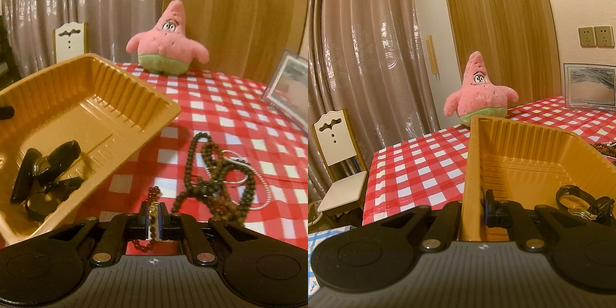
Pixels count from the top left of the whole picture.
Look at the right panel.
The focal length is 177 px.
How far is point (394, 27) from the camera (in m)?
0.98
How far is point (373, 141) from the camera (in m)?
1.26
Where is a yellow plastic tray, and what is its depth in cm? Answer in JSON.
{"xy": [535, 142], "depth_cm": 32.3}
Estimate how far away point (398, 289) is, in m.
0.04
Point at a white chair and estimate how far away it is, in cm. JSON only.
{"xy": [339, 161], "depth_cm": 107.1}
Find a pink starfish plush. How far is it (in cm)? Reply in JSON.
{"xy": [479, 95], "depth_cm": 50.6}
